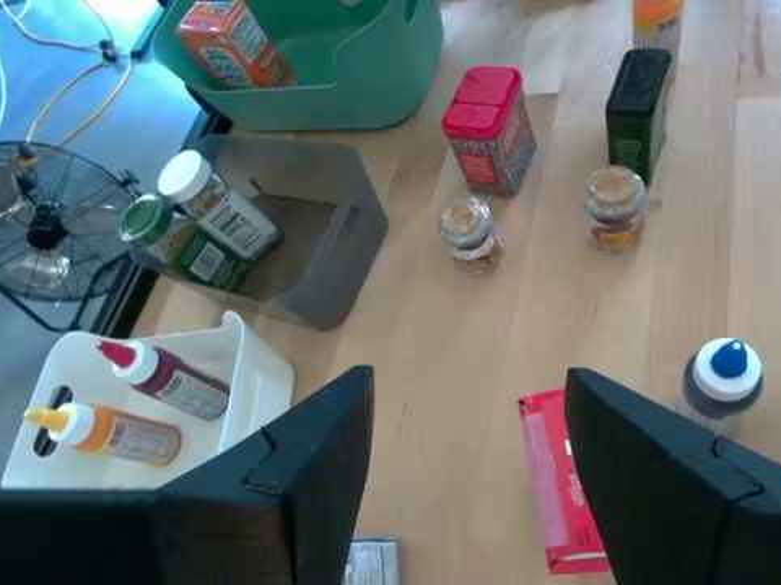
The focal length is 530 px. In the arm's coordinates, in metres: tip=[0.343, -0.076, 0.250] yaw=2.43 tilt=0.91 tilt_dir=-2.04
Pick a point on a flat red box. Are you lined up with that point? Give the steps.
Flat red box: at (555, 486)
Going straight down, the gripper lands at: (539, 496)
Offset right in the picture ≈ 0.008 m
Offset up in the picture ≈ 0.003 m
Picture right, in the arm's axes = (cos(yaw), sin(yaw)) = (cos(2.43), sin(2.43)) = (-0.757, 0.653)
Picture up, in the arm's axes = (-sin(yaw), cos(yaw)) = (-0.653, -0.757)
Move = offset right × picture right + offset up × picture up = 0.008 × (-0.757, 0.653) + 0.003 × (-0.653, -0.757) = (-0.008, 0.003) m
New position = tip + move = (0.343, -0.076) + (-0.008, 0.003) = (0.335, -0.073) m
Length of the move = √((-0.008)² + 0.003²) = 0.009 m
Lined up (within 0.02 m)? 0.009 < 0.02, so yes
